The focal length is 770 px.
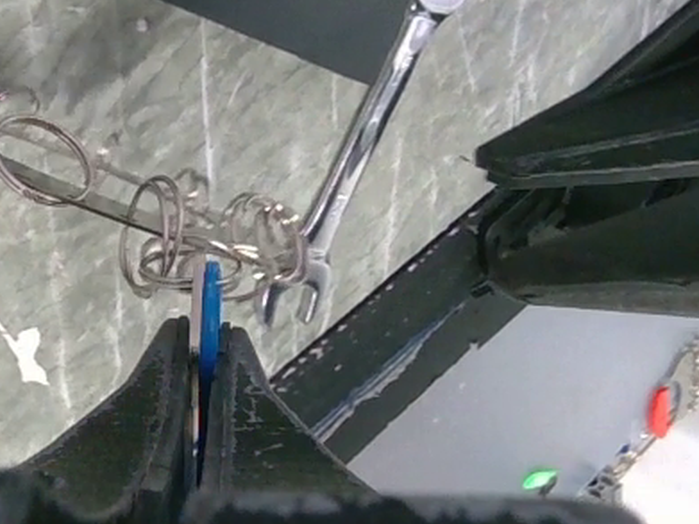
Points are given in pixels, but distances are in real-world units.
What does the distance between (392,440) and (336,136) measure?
0.847ft

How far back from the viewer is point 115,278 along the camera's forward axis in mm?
344

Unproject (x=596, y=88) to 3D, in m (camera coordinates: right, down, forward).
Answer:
(0.046, -0.033, 0.154)

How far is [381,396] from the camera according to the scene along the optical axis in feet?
1.746

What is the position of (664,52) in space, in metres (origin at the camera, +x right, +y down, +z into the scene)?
(0.060, -0.041, 0.158)

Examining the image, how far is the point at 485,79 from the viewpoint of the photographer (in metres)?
0.468

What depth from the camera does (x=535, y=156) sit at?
143 millimetres

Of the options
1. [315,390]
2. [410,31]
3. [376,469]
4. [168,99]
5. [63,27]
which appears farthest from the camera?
[376,469]

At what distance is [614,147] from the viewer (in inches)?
5.48

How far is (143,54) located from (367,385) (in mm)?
284

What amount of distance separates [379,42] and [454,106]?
0.109 metres

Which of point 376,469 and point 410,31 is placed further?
point 376,469

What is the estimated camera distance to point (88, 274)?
0.333 metres

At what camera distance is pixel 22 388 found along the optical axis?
33.5 cm

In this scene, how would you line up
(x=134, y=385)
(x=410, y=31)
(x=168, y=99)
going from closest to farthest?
(x=134, y=385), (x=168, y=99), (x=410, y=31)

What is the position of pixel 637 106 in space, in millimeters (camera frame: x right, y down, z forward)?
(51, -28, 147)

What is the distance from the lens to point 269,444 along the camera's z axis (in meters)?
0.087

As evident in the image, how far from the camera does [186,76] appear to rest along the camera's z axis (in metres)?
0.326

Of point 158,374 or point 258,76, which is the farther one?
point 258,76

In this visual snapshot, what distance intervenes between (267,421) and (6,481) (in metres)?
0.060

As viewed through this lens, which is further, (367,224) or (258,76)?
(367,224)

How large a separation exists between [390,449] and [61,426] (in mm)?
277

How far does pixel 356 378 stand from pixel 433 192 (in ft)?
0.424
